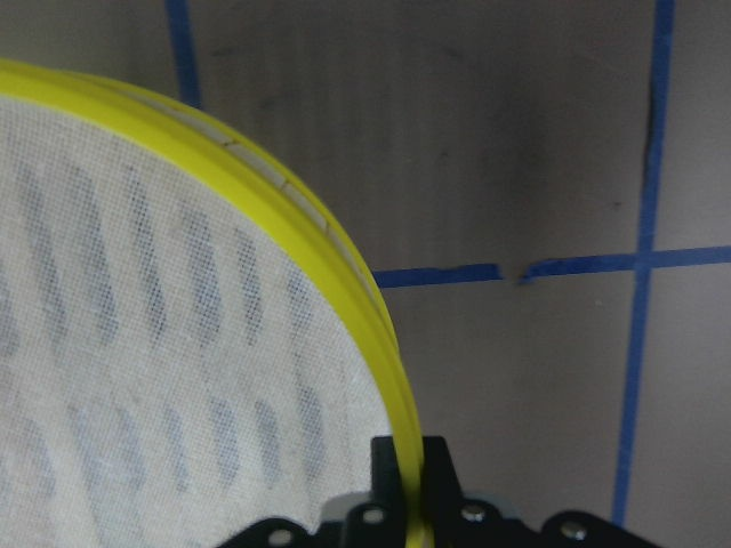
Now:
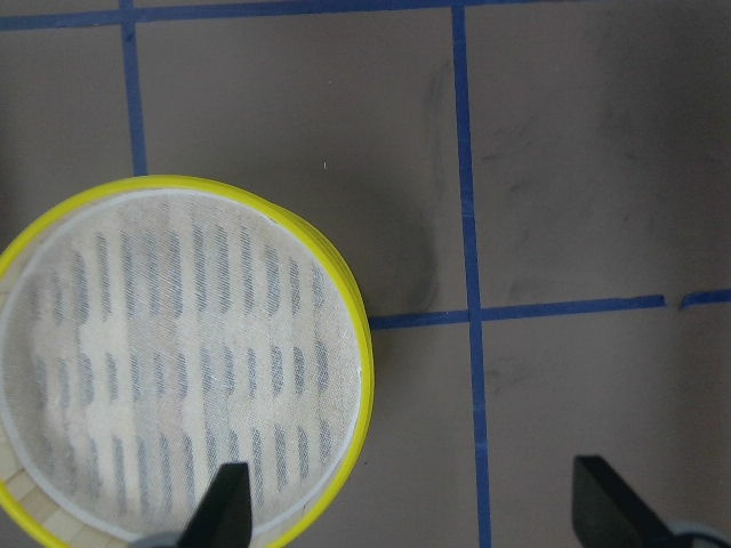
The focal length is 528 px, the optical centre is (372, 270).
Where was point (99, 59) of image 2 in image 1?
out of view
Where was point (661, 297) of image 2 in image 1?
[494, 267]
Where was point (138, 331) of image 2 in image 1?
out of view
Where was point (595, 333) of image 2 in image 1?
[398, 316]
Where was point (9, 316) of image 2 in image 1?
out of view
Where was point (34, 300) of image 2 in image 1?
out of view
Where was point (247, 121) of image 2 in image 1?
out of view
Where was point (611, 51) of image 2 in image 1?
out of view
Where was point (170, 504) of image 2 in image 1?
out of view
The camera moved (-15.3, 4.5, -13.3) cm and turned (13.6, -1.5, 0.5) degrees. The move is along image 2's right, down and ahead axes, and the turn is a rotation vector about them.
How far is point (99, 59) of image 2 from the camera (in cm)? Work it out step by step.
Match in image 1: out of view, so can't triangulate
Estimated depth ≈ 38.0 cm
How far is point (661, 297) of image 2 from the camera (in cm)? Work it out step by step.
Match in image 1: (494, 267)
Lens distortion: small
Corrected for the turn = (494, 267) rotated by (-13.6, 1.5, -0.5) degrees = (513, 394)
Shift in x = 513 - 661 = -148 px
Pixels from centre = 513 - 372 = 141 px
Depth = (focal length × move right - pixels from centre × move ahead) / shift = (528 × (-15.3) - 141 × (-13.3)) / (-148) = (-8078.4 - (-1875.3)) / (-148) = -6203.1 / (-148) = 41.9 cm
